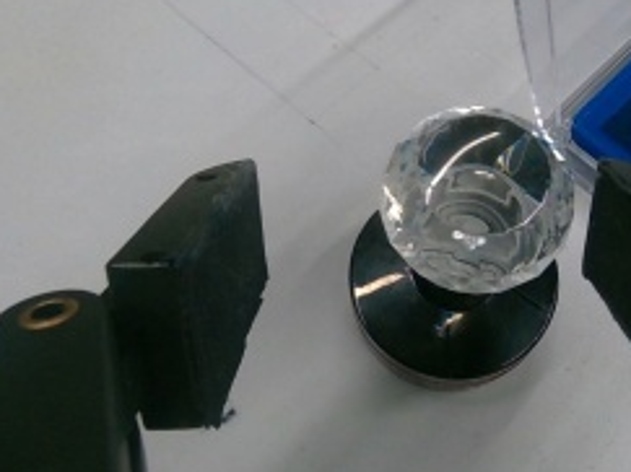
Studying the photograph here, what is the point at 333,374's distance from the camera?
0.506ft

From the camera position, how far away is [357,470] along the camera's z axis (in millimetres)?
144

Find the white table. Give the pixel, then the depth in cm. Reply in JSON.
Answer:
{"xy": [40, 94], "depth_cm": 20.2}

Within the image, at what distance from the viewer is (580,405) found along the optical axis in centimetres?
14.2

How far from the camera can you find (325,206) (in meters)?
0.174

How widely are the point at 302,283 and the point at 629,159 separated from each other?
0.101 metres

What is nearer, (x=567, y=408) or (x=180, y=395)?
(x=180, y=395)

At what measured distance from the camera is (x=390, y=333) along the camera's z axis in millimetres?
144

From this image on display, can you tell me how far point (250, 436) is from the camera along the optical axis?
0.151m

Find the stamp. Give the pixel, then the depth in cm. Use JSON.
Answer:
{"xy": [458, 258], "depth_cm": 9.5}

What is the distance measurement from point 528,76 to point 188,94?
114 mm

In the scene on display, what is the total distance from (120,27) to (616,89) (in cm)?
16.8

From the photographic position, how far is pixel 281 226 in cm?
17.3

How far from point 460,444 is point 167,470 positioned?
0.076 metres

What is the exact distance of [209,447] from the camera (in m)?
0.152

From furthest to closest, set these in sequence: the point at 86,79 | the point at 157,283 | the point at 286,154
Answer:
the point at 86,79 > the point at 286,154 > the point at 157,283

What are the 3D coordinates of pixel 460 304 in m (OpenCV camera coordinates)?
(0.036, 0.017, 0.136)

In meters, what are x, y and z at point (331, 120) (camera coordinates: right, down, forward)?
(0.006, -0.038, 0.185)

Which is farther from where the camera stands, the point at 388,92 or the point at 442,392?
the point at 388,92
